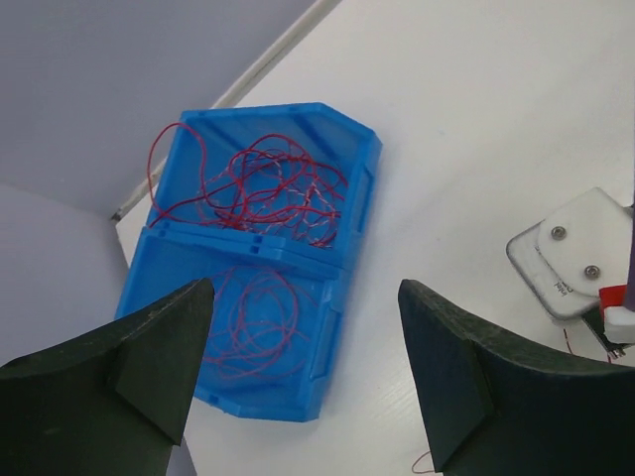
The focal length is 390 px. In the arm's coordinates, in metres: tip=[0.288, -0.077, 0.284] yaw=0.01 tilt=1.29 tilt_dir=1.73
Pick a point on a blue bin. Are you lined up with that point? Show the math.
Blue bin: at (171, 258)
Going straight down, the gripper lands at: (446, 346)
Error right in the picture ≈ -0.300 m
Error up in the picture ≈ 0.114 m
Picture right, in the arm's axes = (cos(yaw), sin(yaw)) = (cos(0.01), sin(0.01)) = (1.000, 0.010)
Picture up, in the arm's axes = (-sin(yaw), cos(yaw)) = (-0.010, 1.000)
Move = error right × picture right + error up × picture up = -0.300 × (1.000, 0.010) + 0.114 × (-0.010, 1.000) = (-0.301, 0.111) m
Target = tip + move = (0.288, -0.077) + (-0.301, 0.111) = (-0.013, 0.034) m
Distance to move = √((-0.301)² + 0.111²) = 0.321 m
Lined up (within 0.02 m)? 0.321 ≥ 0.02, so no
